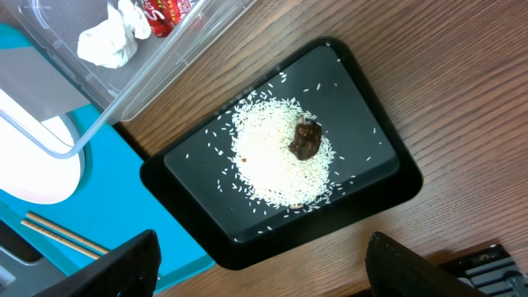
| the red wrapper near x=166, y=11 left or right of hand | left |
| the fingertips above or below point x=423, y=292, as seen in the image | above |
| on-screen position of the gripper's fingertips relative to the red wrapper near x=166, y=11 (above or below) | below |
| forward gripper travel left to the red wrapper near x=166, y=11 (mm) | 211 |
